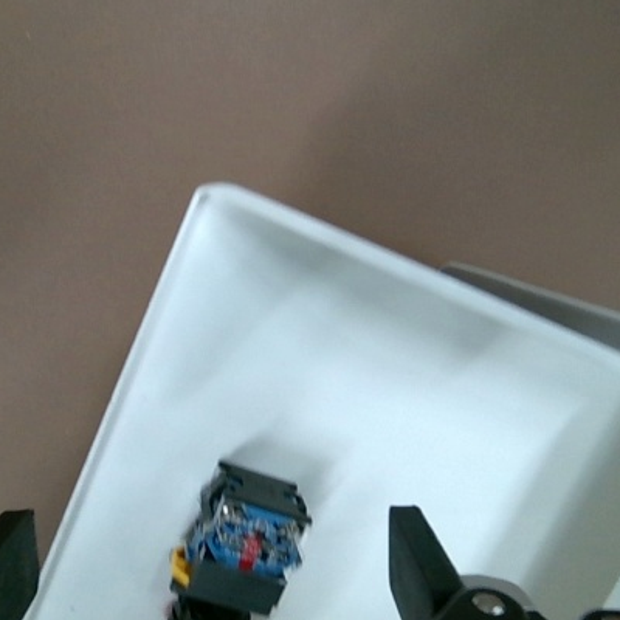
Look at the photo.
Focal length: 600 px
How far is the button near (245, 544) from my fingertips (millimetres)? A rough figure will do. Don't use digits. Forty millimetres.
